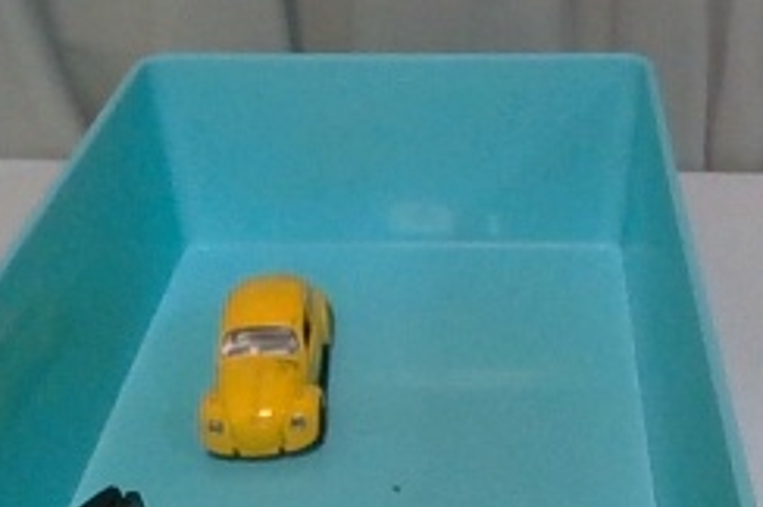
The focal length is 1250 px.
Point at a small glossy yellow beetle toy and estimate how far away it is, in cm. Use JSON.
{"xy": [267, 364], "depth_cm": 47.5}
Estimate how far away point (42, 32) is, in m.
0.64
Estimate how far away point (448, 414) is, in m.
0.51
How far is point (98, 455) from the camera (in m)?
0.49
